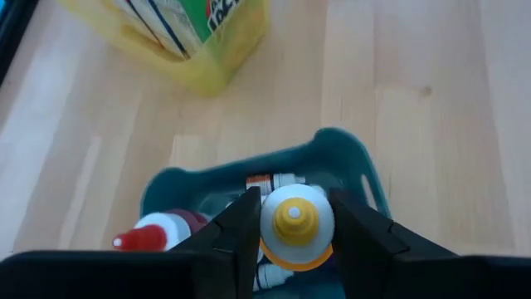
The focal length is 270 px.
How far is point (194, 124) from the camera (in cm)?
26.4
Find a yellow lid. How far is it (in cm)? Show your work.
Position in the image: (295, 217)
Opposite edges: (295, 198), (295, 245)
Size in pixels = 245 − 198 = 47 px
Physical size ≈ 1.5 cm
Depth = focal length × physical size ÷ size in pixels = 270 × 1.5 ÷ 47 = 8.6 cm
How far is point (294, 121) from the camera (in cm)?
24.7
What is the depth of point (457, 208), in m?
0.203
